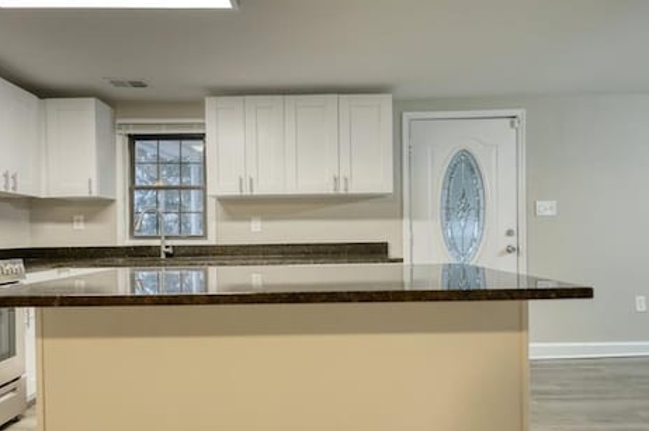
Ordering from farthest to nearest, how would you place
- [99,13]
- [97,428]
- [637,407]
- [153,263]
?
[153,263] > [637,407] > [99,13] > [97,428]

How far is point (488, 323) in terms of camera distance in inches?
54.9

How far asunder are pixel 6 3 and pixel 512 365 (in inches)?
99.4

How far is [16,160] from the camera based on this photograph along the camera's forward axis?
130 inches

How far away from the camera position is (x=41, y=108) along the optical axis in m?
3.62

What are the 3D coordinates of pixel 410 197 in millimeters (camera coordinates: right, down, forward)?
(730, -149, 4135)

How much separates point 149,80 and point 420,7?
6.54 feet

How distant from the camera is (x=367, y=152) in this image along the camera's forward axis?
371 centimetres

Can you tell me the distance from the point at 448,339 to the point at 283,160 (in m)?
2.53

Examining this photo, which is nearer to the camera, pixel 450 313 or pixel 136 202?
pixel 450 313

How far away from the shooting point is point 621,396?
310cm

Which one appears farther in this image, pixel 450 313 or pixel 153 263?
pixel 153 263

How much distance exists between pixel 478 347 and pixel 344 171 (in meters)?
2.43

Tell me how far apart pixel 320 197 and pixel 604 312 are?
2575mm

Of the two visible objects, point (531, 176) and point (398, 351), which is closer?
point (398, 351)

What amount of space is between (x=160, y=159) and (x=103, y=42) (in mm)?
1439

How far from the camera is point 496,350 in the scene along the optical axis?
54.8 inches

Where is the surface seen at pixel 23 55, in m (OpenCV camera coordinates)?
(-1.83, -0.97, 2.95)

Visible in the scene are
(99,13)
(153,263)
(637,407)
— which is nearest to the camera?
(99,13)

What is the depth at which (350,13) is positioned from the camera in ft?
8.16

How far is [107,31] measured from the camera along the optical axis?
2611mm

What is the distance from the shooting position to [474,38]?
2.86m

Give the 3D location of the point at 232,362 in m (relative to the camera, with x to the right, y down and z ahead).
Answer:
(-0.26, 0.42, 1.36)
